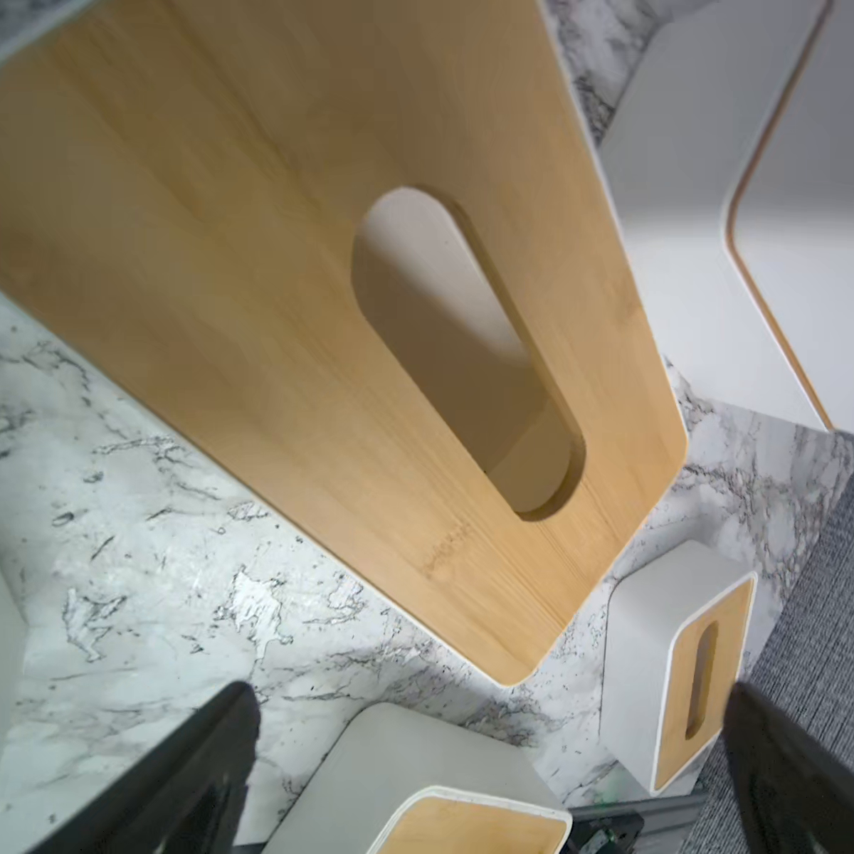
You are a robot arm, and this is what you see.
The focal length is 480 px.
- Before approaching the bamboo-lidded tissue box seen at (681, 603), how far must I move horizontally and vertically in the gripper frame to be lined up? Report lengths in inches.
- right by 6.1 inches / down by 7.3 inches
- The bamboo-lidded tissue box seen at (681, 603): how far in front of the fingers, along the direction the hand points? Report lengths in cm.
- approx. 21.1 centimeters
